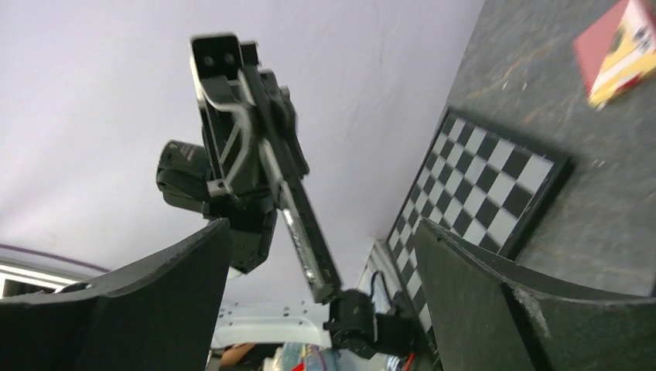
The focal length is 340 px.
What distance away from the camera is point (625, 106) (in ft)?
1.032

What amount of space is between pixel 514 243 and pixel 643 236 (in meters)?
0.116

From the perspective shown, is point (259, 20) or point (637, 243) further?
point (259, 20)

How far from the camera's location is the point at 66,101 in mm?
689

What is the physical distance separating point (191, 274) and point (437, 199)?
20.28 inches

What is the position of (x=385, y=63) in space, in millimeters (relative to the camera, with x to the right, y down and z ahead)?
(131, -271, 736)

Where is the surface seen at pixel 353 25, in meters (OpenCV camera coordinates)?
(0.059, -0.345, 0.710)

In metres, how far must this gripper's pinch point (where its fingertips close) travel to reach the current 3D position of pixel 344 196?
0.655

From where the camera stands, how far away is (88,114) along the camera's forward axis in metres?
0.700

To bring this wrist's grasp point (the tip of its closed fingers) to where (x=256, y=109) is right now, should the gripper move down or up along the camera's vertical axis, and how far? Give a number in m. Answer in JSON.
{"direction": "up", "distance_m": 0.061}

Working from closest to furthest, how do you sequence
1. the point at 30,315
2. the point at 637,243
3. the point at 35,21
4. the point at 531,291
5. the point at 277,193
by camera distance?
the point at 30,315
the point at 531,291
the point at 277,193
the point at 637,243
the point at 35,21

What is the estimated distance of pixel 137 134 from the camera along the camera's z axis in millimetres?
720

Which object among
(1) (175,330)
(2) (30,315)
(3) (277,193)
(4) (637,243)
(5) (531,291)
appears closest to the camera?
(2) (30,315)

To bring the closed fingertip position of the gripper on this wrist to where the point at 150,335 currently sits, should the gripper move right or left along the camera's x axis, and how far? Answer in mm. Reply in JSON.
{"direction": "left", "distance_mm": 41}

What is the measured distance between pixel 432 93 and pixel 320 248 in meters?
0.696

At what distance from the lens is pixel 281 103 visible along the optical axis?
189 mm

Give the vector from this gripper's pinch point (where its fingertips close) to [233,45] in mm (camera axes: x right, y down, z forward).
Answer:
(-81, -142, 147)

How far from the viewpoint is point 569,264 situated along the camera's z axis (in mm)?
321

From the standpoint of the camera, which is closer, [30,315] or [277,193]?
[30,315]

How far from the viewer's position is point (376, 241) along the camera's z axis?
0.836 m

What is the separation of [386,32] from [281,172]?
0.654 meters

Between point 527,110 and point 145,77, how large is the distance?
2.305ft

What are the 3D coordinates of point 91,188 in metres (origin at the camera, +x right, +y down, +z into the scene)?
(-0.524, 0.003, 0.740)

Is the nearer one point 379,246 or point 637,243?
point 637,243

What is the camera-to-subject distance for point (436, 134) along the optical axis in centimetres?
63.7

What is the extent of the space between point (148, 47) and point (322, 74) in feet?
1.184

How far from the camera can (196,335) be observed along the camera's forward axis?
10.8cm
